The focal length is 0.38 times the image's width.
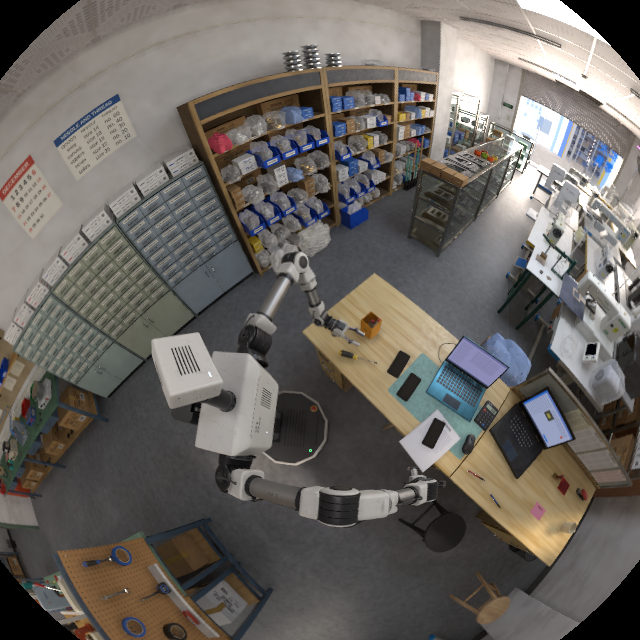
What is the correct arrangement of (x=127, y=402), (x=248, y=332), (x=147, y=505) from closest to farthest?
(x=248, y=332) → (x=147, y=505) → (x=127, y=402)

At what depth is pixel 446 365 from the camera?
1176mm

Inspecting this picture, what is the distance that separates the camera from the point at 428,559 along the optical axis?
3.609 feet

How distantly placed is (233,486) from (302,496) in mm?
238

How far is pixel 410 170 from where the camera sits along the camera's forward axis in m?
3.027

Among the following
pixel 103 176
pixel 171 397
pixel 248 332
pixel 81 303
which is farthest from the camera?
pixel 81 303

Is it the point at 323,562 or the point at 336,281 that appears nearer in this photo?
the point at 323,562

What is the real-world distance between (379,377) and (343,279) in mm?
1487

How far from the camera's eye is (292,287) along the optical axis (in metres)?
2.527

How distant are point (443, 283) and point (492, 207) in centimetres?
223.4

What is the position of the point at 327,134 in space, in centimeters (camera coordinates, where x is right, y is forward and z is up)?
(6.9, 177.0, 171.6)

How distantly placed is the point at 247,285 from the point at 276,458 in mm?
1845

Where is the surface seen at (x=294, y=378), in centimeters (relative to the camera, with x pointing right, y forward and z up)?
(-22.1, 203.8, -50.7)

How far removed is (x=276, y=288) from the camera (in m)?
0.919

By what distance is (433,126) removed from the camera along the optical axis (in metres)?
2.642

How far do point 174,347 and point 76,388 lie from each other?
3.285 metres

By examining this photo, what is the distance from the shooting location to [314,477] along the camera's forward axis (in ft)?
5.273

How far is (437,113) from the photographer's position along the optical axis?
2573mm

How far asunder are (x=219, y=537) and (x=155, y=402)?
149.2 cm

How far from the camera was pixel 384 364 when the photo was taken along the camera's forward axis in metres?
1.241

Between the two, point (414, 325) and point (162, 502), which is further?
point (162, 502)

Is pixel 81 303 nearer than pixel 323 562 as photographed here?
No

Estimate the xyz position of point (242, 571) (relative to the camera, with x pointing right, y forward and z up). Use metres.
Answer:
(-0.615, 1.085, -1.997)
